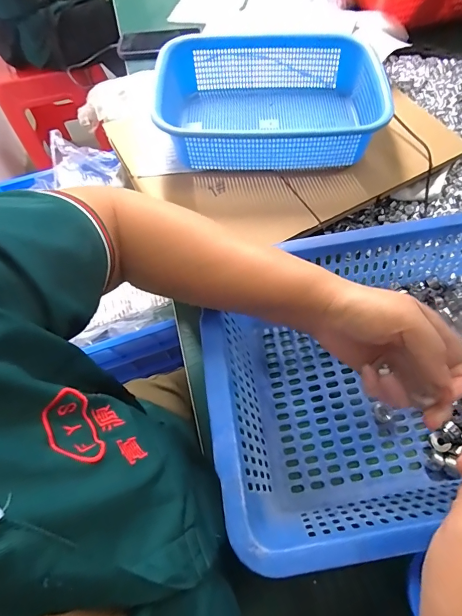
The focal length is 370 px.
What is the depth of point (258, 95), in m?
0.45
